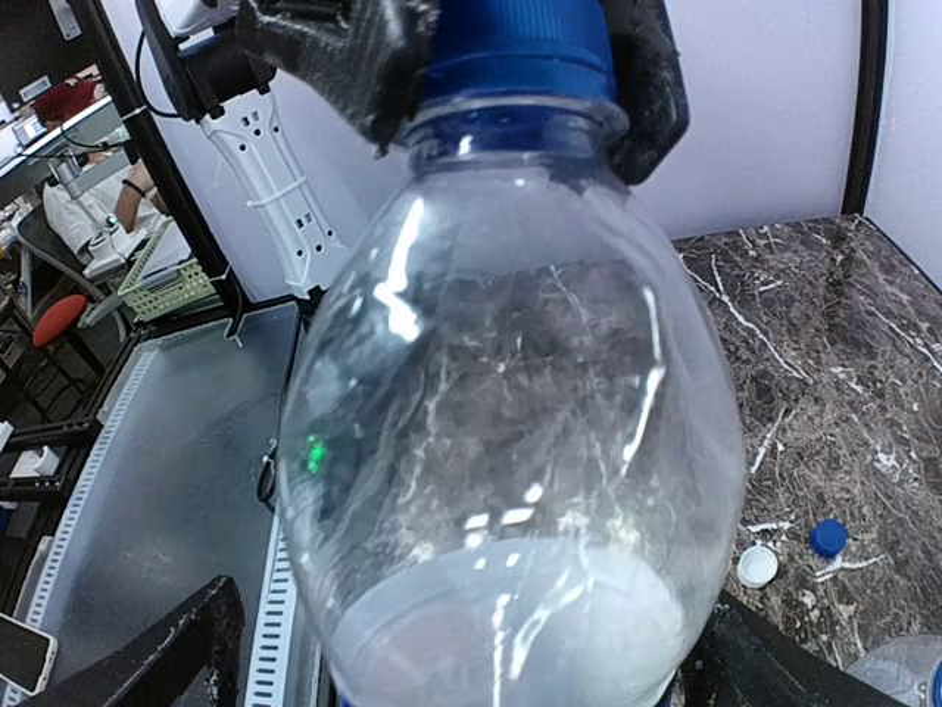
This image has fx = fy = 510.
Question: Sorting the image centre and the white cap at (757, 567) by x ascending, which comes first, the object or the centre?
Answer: the centre

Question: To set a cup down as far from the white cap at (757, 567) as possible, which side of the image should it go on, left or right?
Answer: left

